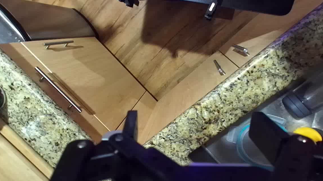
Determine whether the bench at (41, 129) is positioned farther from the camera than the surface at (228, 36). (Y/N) N.
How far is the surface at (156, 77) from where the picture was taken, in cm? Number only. 142.5
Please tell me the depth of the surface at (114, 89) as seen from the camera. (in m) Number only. 1.038
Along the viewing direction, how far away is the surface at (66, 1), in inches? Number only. 53.0
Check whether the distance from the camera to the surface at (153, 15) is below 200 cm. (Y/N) Y.
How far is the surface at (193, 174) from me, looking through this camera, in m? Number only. 0.080
